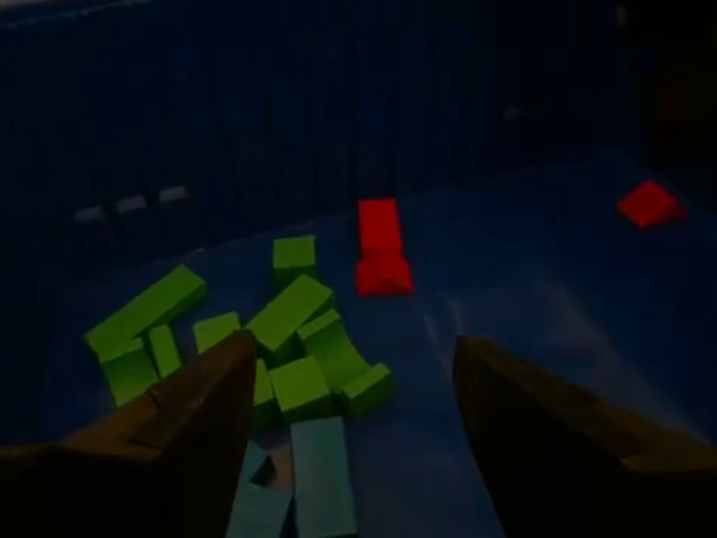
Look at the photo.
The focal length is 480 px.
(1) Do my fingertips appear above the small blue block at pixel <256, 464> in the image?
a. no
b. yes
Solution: b. yes
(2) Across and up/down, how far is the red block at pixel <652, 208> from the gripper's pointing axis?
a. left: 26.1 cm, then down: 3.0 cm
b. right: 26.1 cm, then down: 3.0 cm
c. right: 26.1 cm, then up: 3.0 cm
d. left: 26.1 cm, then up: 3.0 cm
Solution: b. right: 26.1 cm, then down: 3.0 cm
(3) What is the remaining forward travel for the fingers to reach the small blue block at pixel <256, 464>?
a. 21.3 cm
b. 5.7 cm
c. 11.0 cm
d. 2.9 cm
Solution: c. 11.0 cm
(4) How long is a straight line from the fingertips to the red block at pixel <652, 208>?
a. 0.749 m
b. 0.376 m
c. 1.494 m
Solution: b. 0.376 m
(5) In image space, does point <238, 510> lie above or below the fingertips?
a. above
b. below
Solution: b. below
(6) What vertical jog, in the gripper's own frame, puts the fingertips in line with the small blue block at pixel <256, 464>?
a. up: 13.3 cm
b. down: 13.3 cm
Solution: b. down: 13.3 cm
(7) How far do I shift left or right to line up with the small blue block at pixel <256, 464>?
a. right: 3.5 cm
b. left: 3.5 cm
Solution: b. left: 3.5 cm
